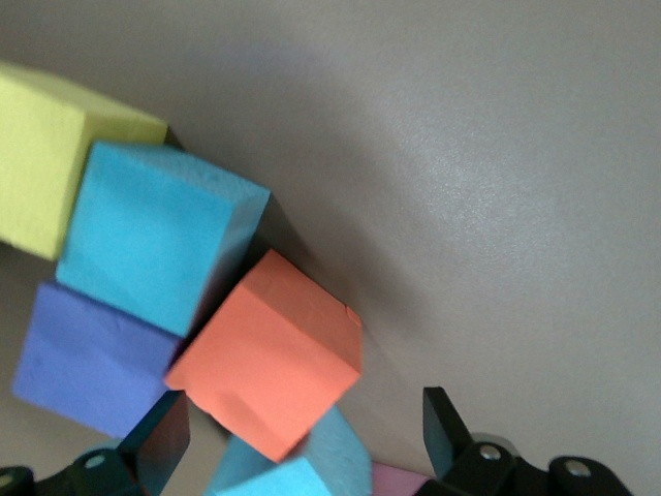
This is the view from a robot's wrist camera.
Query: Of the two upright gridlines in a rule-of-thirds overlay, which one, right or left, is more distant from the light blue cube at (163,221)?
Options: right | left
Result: right
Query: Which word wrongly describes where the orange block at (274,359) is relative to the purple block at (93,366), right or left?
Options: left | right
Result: left
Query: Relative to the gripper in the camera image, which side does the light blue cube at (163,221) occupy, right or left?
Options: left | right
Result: left
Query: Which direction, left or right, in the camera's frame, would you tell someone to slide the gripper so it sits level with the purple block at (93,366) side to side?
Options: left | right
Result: left
